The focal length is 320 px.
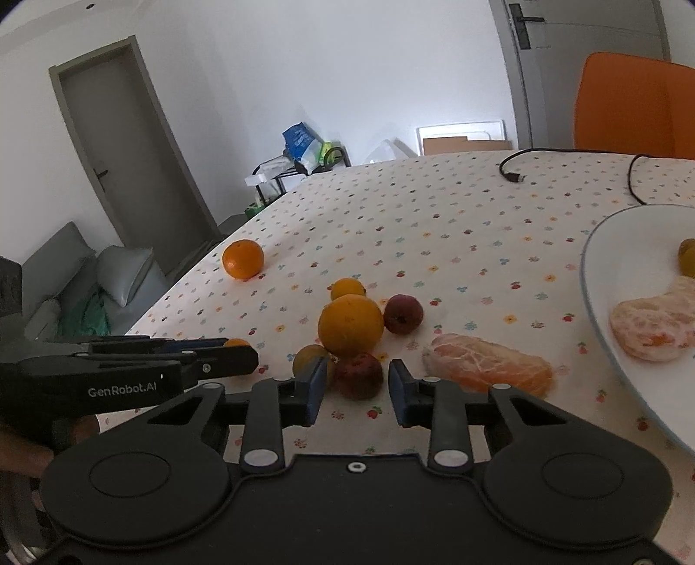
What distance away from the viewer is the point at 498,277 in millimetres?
211

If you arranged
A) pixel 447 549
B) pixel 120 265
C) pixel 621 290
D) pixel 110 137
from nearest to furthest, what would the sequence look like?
pixel 447 549
pixel 621 290
pixel 120 265
pixel 110 137

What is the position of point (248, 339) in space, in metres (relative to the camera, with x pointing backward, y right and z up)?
(-0.243, -0.086, -0.040)

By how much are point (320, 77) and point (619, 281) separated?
189.0cm

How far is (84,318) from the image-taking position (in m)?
1.32

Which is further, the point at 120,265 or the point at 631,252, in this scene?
the point at 120,265

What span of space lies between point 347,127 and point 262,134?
667 mm

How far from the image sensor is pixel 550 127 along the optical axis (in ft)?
3.93

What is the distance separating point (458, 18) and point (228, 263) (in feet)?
5.11

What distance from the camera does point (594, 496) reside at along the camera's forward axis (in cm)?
3.6

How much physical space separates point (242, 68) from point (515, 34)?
1.64 meters

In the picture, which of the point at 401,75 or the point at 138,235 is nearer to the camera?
the point at 401,75

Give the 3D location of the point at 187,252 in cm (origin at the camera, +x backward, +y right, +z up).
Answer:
(-247.9, -144.0, 30.1)

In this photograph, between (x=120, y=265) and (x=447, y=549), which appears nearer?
(x=447, y=549)

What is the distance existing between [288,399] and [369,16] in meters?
1.80

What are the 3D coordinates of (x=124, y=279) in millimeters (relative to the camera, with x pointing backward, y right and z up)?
(-1284, -1135, 40)

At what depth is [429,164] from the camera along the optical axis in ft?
1.41

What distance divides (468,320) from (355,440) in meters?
0.10

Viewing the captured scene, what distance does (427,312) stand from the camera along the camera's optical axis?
20.8cm

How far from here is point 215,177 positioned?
2458mm

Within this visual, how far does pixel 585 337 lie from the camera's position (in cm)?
14.8

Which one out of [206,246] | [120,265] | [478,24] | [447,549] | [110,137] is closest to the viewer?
[447,549]

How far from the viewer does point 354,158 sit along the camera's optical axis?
1.85m
